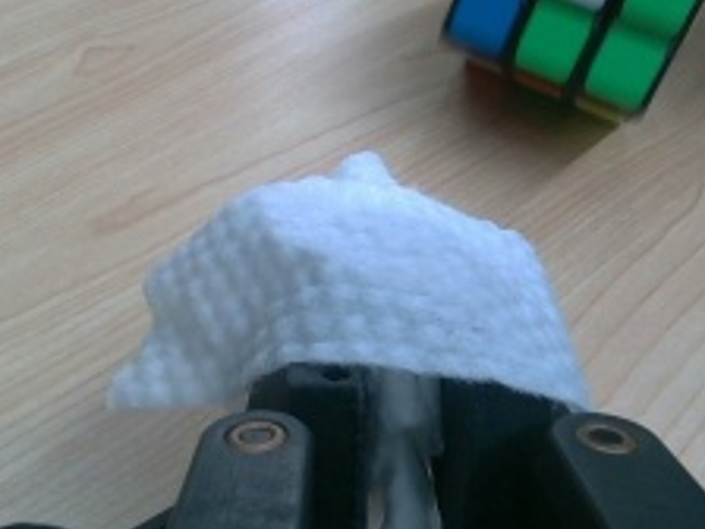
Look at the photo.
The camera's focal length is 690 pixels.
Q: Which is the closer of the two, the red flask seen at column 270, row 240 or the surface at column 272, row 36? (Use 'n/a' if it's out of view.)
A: n/a
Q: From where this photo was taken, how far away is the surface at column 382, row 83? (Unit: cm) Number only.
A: 22.2
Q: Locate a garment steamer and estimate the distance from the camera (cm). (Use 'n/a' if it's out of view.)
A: n/a
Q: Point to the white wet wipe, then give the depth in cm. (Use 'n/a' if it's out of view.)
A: column 354, row 300, 8.7 centimeters
